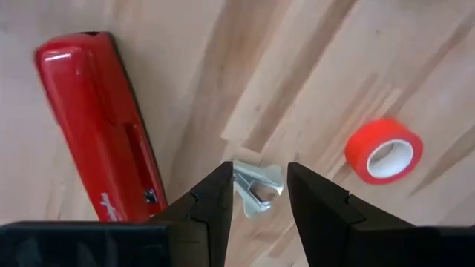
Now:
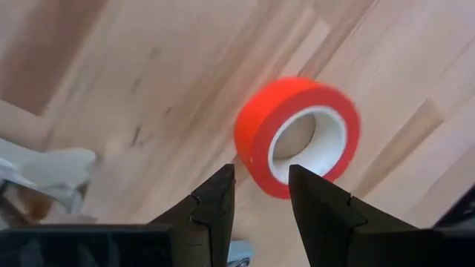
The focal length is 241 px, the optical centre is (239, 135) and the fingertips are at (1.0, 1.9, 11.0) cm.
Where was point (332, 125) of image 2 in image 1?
[403, 148]
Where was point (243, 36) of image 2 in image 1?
[351, 103]
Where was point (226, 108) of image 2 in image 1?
[340, 140]
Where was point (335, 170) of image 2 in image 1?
[404, 171]
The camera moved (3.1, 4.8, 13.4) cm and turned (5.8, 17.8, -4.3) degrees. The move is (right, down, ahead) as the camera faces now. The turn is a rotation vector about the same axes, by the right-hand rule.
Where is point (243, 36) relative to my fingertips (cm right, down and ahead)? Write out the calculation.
Same point in image 1: (351, 103)
Lens distortion: small
Corrected for the turn = (351, 103) rotated by (-5.8, -17.8, 4.3) degrees = (270, 134)
Disparity in y = 134 - 36 = 98 px
Pixels from centre = 134 - 135 = -1 px
Depth = (focal length × move down - pixels from centre × move ahead) / disparity = (241 × 4.8 - (-1) × 13.4) / 98 = (1156.8 - (-13.4)) / 98 = 1170.2 / 98 = 11.9 cm
Right of the camera = (x - centre x) × depth / focal length = (243 - 239) × 11.9 / 241 = 0.2 cm
Down from the camera = (y - centre y) × depth / focal length = (36 - 135) × 11.9 / 241 = -4.9 cm
From the fingertips = (right, down, depth) - fingertips = (0.2, -4.9, 11.9) - (1.0, 1.9, 11.0) = (-0.8, -6.8, 0.9) cm
Between the fingers? no
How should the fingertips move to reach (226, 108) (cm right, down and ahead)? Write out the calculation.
Same point in image 1: (340, 140)
Lens distortion: small
Corrected for the turn = (340, 140) rotated by (-5.8, -17.8, 4.3) degrees = (259, 168)
Disparity in y = 168 - 108 = 60 px
Pixels from centre = 168 - 135 = 33 px
Depth = (focal length × move down - pixels from centre × move ahead) / disparity = (241 × 4.8 - 33 × 13.4) / 60 = (1156.8 - 442.2) / 60 = 714.6 / 60 = 11.9 cm
Right of the camera = (x - centre x) × depth / focal length = (226 - 239) × 11.9 / 241 = -0.6 cm
Down from the camera = (y - centre y) × depth / focal length = (108 - 135) × 11.9 / 241 = -1.3 cm
From the fingertips = (right, down, depth) - fingertips = (-0.6, -1.3, 11.9) - (1.0, 1.9, 11.0) = (-1.6, -3.2, 0.9) cm
Between the fingers? no
